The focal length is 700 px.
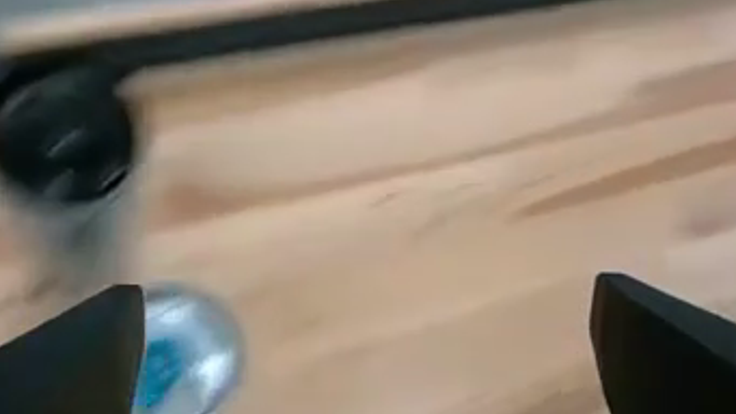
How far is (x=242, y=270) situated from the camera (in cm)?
38.3

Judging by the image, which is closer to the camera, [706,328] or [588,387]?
[706,328]

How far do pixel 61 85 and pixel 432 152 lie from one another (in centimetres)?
26.2

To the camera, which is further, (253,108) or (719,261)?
(719,261)

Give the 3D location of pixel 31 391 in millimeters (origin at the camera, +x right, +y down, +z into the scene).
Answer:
(-35, 19, 69)

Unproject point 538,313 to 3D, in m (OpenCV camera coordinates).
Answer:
(0.100, 0.064, 0.434)

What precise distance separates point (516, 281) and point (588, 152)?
11.0 centimetres

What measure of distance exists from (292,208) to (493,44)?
0.617 ft

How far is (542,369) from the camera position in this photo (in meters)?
0.42

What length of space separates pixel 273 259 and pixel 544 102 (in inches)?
8.64

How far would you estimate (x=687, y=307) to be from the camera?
9.6 cm

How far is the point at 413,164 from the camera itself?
437 millimetres

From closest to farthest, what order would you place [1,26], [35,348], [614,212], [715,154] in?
[35,348]
[1,26]
[614,212]
[715,154]

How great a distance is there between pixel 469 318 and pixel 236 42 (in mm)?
214

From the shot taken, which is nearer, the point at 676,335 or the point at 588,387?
the point at 676,335

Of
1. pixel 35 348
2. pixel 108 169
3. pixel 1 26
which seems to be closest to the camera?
pixel 35 348

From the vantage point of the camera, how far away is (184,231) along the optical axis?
14.90 inches

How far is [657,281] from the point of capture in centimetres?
46.8

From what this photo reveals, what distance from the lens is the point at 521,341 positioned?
1.392ft

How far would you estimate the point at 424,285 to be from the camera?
16.35 inches

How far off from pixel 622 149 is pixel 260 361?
28.6 centimetres

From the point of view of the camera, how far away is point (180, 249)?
1.229 ft

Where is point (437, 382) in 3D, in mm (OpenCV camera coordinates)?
(37, 98, 400)
